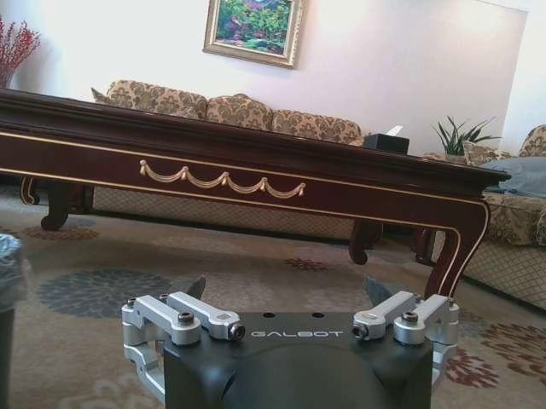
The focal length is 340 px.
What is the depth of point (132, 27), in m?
2.750
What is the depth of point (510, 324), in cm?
116.6
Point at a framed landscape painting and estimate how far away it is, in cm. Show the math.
Position in the image: (254, 30)
Opposite edges: (207, 20), (298, 34)
Apparent size = sqrt((298 - 207)**2 + (34 - 20)**2) = 92 px
Actual size ~ 79.1 cm
Distance = focal length * actual size / apparent size = 340 * 79.1 / 92 = 292.3 cm
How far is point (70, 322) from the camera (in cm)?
76.1
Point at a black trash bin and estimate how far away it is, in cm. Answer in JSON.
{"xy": [14, 281], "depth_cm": 38.2}
